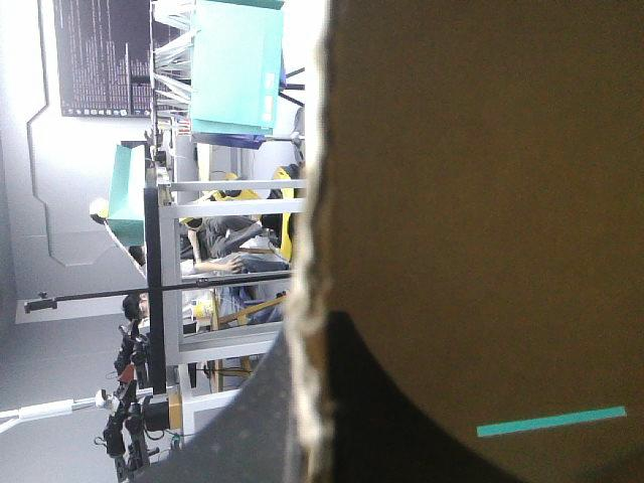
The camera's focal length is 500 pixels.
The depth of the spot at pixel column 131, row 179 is 1.775 m.
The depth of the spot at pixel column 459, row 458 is 0.063 m.
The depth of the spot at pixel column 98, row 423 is 3.257 m.
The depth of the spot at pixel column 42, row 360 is 3.656 m.
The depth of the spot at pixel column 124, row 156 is 1.807 m.
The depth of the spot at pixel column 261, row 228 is 3.394 m.
